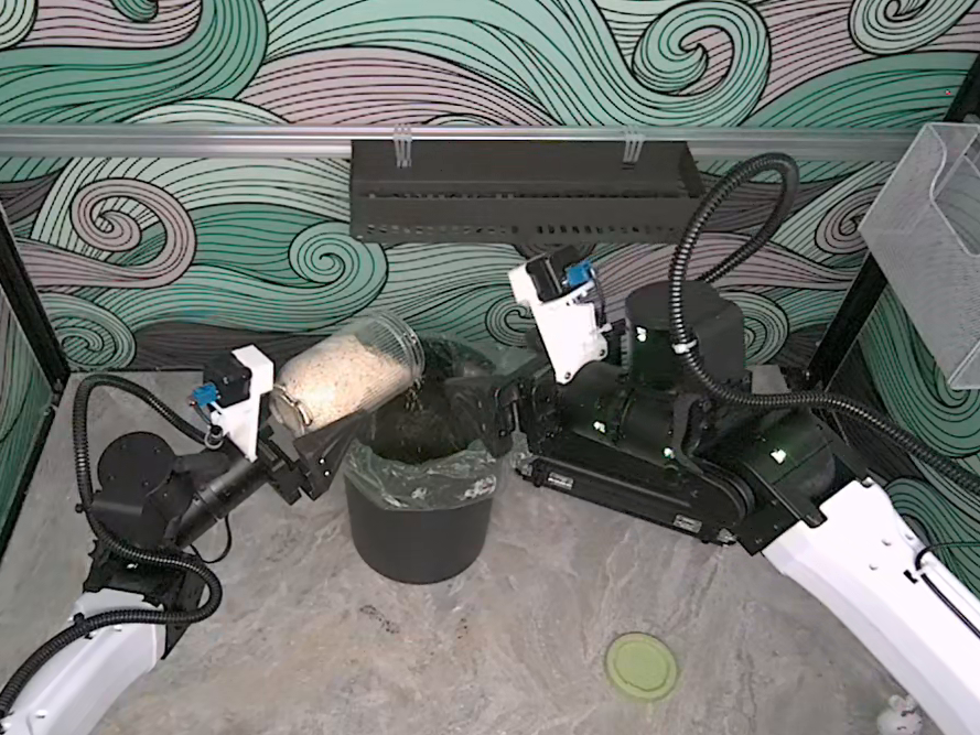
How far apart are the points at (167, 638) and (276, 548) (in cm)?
42.7
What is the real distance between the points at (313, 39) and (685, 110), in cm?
44.6
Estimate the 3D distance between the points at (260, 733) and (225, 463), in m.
0.369
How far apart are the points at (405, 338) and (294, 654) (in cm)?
42.4
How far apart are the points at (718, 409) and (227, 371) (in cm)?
35.3
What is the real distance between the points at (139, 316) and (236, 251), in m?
0.193
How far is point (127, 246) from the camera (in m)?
1.112
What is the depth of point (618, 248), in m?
1.115
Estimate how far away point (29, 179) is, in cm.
102.6
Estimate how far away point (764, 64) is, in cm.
91.9
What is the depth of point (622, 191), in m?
0.970
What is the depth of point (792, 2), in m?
0.868
